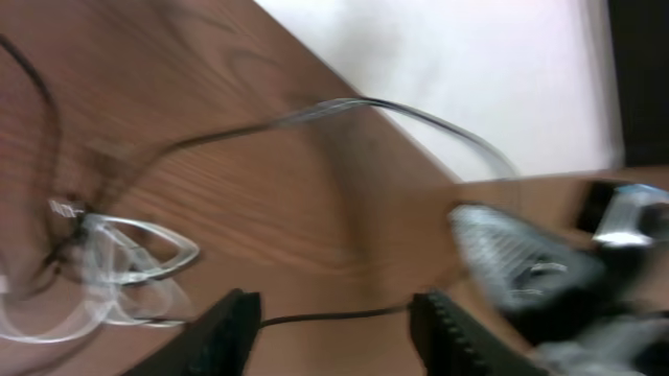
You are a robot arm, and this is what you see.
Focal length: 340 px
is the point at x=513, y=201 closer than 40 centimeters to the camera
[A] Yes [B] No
B

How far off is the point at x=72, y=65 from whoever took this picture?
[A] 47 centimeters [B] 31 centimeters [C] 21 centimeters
B

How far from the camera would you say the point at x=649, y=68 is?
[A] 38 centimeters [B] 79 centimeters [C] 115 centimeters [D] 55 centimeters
D

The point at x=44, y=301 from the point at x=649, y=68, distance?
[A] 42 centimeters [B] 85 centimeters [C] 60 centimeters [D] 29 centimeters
B

